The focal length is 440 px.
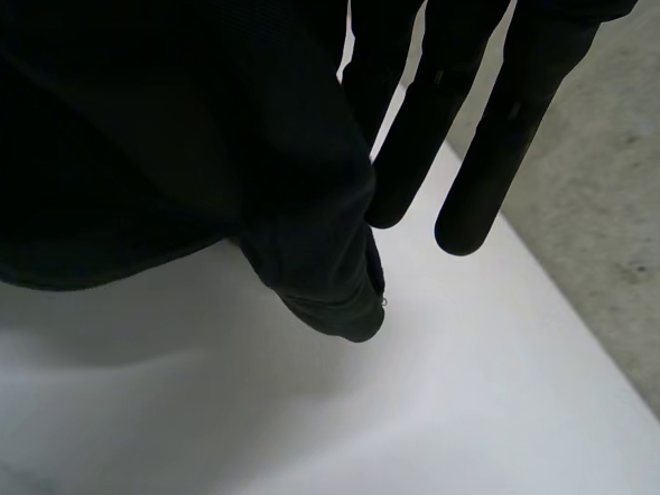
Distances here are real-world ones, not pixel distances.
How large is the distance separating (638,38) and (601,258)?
0.731ft

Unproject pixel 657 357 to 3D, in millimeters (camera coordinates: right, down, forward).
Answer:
(320, 108, 435)

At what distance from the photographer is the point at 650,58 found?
1.418 feet

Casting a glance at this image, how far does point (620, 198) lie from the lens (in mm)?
452

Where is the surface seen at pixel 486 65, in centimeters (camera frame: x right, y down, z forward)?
(19.2, -22.3, 53.8)

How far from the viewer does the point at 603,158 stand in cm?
46.3

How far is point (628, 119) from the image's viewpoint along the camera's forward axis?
446mm

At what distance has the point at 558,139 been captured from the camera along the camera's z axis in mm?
494

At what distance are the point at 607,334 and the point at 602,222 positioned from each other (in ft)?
0.385

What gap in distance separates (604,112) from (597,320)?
0.219m

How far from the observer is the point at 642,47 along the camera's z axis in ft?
1.431

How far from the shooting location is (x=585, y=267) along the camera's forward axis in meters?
0.476

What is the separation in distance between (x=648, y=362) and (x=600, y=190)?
0.584 ft

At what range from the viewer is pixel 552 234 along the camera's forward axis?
1.640 feet

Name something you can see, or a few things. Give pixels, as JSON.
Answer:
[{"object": "dark garment", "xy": [138, 123]}, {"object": "white table", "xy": [361, 423]}]
